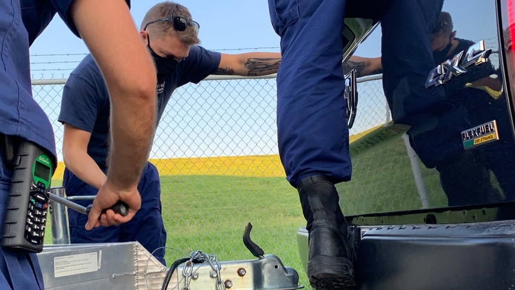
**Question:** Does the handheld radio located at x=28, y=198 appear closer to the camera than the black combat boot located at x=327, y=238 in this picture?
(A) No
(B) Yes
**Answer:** B

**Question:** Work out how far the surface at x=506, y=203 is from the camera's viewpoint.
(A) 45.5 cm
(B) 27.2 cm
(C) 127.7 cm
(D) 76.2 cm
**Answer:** C

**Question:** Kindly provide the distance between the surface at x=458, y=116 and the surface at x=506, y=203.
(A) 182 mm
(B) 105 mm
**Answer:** A

